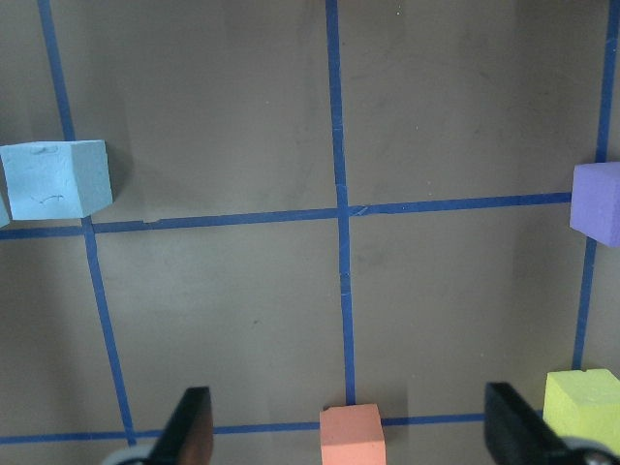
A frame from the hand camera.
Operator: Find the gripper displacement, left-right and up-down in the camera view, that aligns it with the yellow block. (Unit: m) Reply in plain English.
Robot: To center the yellow block on the tool axis, the gripper moves 0.242 m right and 0.128 m down.
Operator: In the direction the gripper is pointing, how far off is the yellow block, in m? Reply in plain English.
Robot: Ignoring sideways offset, the yellow block is ahead of the fingertips along the tool axis by 0.250 m.
